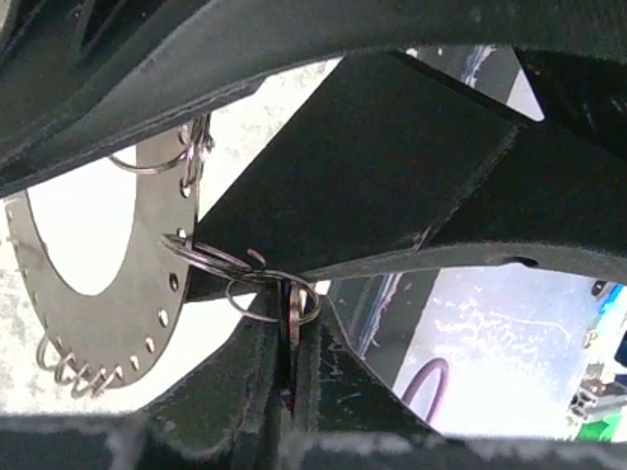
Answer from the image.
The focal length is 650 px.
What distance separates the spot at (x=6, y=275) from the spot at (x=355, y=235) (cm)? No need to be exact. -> About 21 cm, straight-line.
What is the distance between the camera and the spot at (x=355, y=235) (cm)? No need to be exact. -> Around 13 cm.
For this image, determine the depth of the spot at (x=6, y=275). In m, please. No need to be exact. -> Around 0.28 m.
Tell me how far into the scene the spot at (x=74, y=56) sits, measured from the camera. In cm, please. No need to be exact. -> The depth is 10 cm.
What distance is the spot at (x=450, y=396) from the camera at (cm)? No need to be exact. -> Maybe 58 cm.
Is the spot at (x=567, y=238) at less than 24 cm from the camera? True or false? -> true
